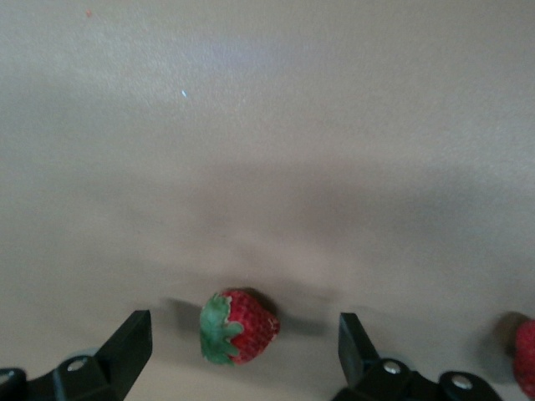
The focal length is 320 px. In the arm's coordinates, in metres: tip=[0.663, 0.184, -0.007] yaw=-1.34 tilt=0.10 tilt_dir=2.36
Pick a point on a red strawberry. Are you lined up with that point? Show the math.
Red strawberry: at (522, 340)
Going straight down, the gripper lands at: (248, 319)
Offset right in the picture ≈ 0.127 m
Offset up in the picture ≈ -0.002 m
Picture right, in the arm's axes = (cos(yaw), sin(yaw)) = (cos(-1.34), sin(-1.34)) = (0.229, -0.973)
Picture up, in the arm's axes = (-sin(yaw), cos(yaw)) = (0.973, 0.229)
Move = offset right · picture right + offset up · picture up = 0.127 · (0.229, -0.973) + (-0.002) · (0.973, 0.229) = (0.027, -0.124) m
New position = tip + move = (0.663, 0.184) + (0.027, -0.124) = (0.690, 0.060) m
Distance to move = √(0.027² + (-0.124)²) = 0.127 m
Lined up (within 0.02 m)? 0.127 ≥ 0.02, so no
